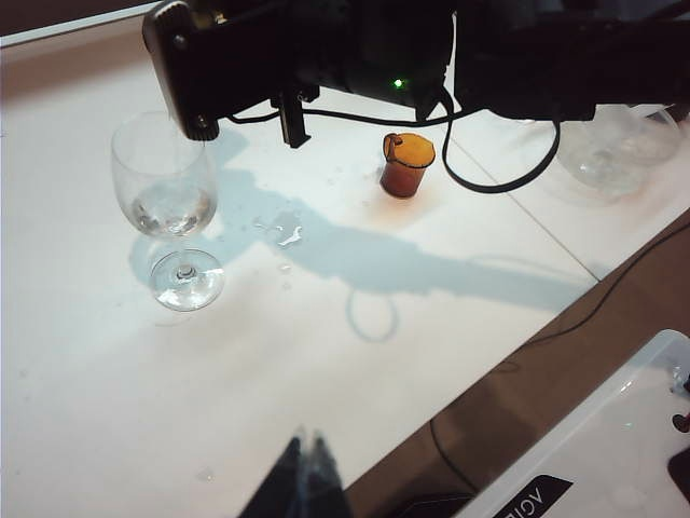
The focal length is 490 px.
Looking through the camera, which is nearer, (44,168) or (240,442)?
(240,442)

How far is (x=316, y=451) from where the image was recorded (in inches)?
17.87

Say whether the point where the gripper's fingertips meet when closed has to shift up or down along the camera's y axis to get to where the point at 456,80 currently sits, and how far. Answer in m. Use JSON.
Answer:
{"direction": "up", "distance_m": 0.140}

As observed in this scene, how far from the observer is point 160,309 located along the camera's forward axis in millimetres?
501

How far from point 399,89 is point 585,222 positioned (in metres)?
0.477

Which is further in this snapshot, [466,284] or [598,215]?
[598,215]

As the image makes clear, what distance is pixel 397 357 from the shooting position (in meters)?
0.517

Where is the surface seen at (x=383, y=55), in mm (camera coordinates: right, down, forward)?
(16, -116, 278)

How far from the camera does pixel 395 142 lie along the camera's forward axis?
0.601 meters

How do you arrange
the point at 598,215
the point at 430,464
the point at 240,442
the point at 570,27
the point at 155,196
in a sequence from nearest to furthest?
the point at 570,27 < the point at 155,196 < the point at 240,442 < the point at 598,215 < the point at 430,464

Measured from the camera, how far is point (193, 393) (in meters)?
0.463

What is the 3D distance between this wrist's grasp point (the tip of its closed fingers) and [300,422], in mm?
390

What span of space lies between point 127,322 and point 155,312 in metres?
0.027

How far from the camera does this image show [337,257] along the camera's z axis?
0.571m

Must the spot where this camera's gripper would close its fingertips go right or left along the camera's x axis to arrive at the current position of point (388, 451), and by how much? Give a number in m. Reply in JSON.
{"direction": "right", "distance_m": 0.042}

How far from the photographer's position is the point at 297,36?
0.991 ft

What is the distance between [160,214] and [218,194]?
191mm

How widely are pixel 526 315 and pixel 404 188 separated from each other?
213 mm

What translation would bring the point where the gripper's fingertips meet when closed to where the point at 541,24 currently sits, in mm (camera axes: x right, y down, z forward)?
(105, -158, 156)

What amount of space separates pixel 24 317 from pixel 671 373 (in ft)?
2.260

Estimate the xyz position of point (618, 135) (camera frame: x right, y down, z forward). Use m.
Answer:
(0.372, -0.176, 0.693)

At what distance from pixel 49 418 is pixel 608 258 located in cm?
65.0

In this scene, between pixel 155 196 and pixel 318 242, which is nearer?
pixel 155 196

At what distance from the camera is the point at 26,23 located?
63.6 centimetres

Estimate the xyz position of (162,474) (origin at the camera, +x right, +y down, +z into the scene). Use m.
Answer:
(-0.165, 0.184, 0.424)

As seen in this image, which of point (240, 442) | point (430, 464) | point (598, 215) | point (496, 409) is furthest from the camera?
point (496, 409)

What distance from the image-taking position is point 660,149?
69.6cm
